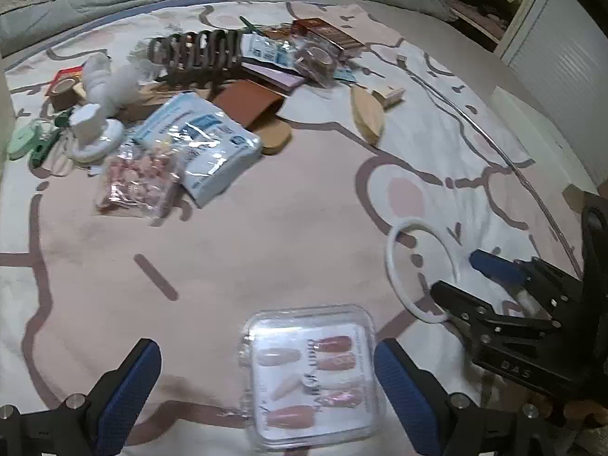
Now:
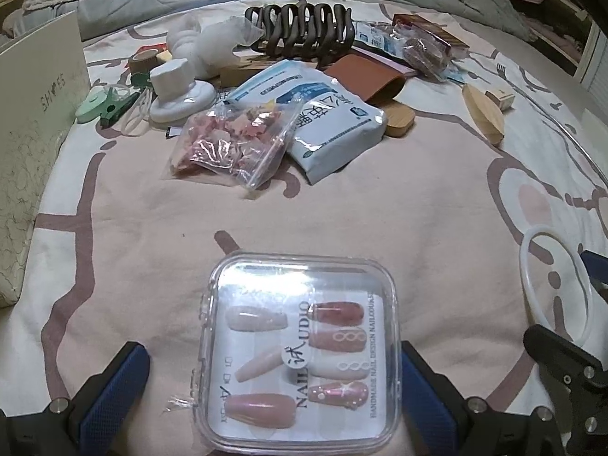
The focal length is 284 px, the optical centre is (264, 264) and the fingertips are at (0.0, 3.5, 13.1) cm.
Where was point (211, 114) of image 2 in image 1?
[122, 156]
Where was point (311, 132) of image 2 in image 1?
[198, 165]
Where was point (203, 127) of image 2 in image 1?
[117, 168]
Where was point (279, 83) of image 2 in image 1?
[174, 120]
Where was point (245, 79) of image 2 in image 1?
[148, 115]
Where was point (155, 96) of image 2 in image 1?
[75, 137]
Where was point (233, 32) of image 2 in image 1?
[136, 74]
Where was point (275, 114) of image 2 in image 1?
[170, 154]
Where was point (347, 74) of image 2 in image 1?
[232, 102]
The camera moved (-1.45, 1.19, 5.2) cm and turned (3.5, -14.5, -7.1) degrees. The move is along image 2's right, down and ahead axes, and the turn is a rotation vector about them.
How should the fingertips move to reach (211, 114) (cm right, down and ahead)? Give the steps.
In image 1: (122, 156)
Lens distortion: large, but it mostly cancels out here
Without the rotation = (122, 156) rotated by (-3.5, 14.5, 7.1) degrees = (217, 172)
Shift in y = 172 - 114 = 58 px
Pixels from centre = 172 - 264 = -92 px
Depth = (focal length · move down - pixels from centre · move ahead) / shift = (284 · 1.19 - (-92) · 5.2) / 58 = (337.96 - (-478.4)) / 58 = 816.36 / 58 = 14.1 cm
Right of the camera ≈ -3.0 cm
Down from the camera ≈ -8.4 cm
From the fingertips = (right, down, depth) - fingertips = (-3.0, -8.4, 14.1) - (0.0, 3.5, 13.1) = (-3.0, -11.9, 1.0) cm
Between the fingers? no
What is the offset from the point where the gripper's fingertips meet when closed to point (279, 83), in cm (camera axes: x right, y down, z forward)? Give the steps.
In image 1: (174, 120)
Lens distortion: too large to triangulate
Estimated depth ≈ 15.3 cm
Right of the camera ≈ 0.9 cm
Down from the camera ≈ -11.5 cm
From the fingertips = (right, down, depth) - fingertips = (0.9, -11.5, 15.3) - (0.0, 3.5, 13.1) = (0.9, -15.0, 2.2) cm
Between the fingers? no
